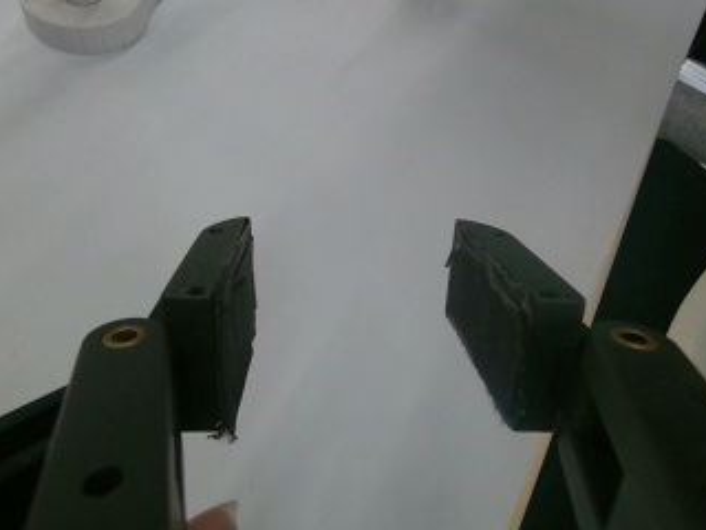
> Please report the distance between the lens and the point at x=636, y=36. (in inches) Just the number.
13.2
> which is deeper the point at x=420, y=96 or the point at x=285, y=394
point at x=420, y=96
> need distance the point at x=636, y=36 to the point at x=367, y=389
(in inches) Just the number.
12.3
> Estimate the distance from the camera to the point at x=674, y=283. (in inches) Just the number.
13.5
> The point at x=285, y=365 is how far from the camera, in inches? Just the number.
7.3
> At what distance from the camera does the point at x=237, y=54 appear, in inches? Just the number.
9.8
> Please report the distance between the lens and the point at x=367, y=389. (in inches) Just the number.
7.4
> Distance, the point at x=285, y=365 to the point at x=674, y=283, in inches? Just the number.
11.6
